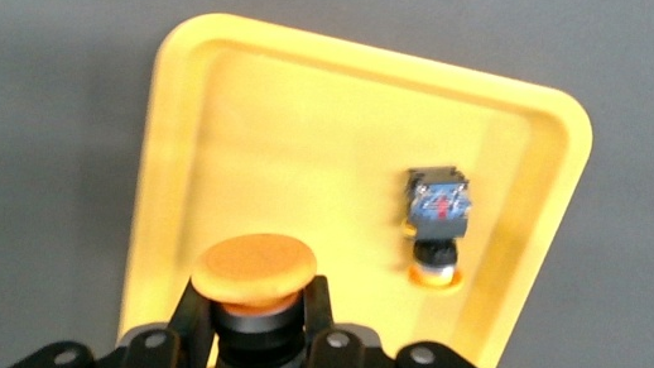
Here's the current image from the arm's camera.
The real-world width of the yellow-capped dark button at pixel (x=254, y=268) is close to thirty-seven millimetres.
